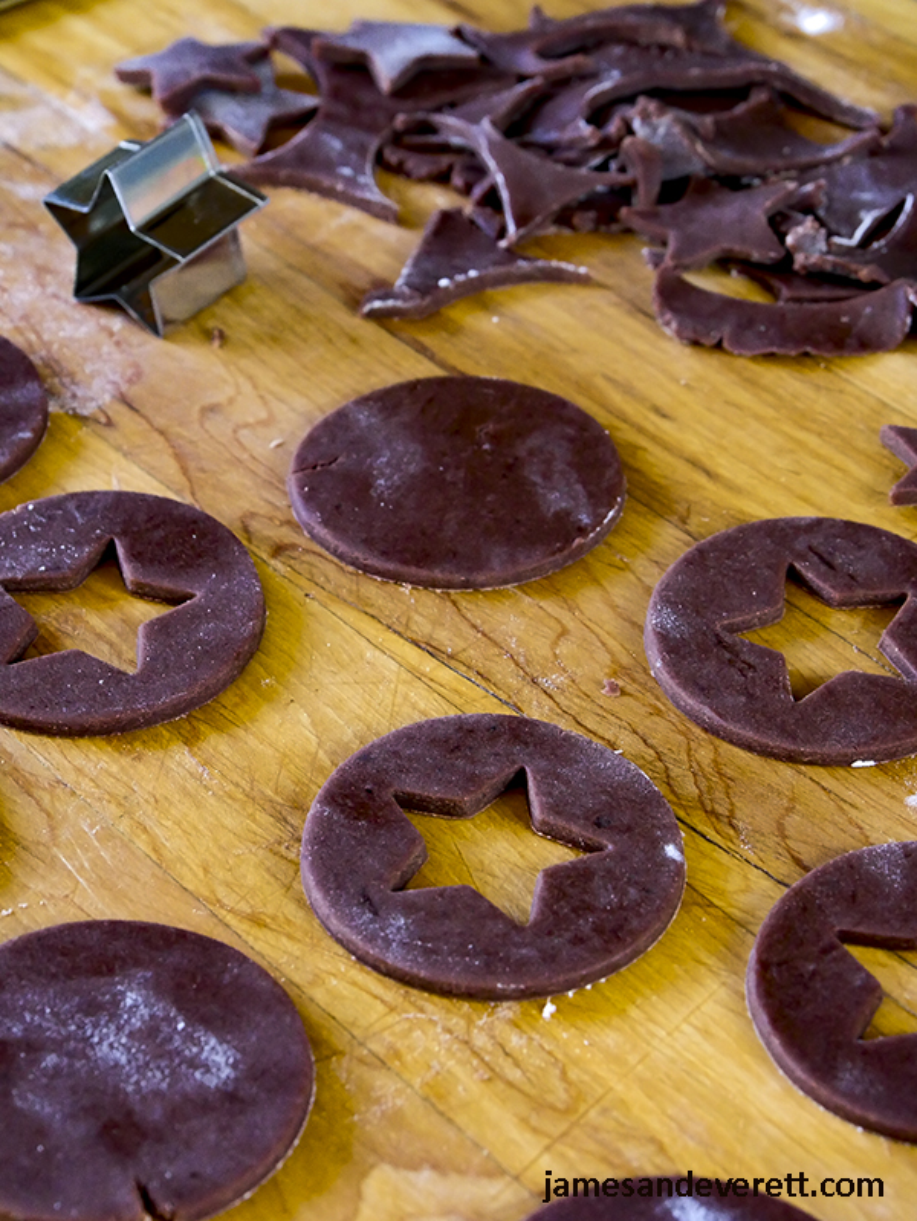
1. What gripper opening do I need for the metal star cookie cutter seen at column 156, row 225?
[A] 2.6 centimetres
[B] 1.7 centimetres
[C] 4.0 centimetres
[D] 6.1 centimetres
C
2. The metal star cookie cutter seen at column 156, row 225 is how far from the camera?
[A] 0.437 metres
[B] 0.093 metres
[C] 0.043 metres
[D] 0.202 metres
A
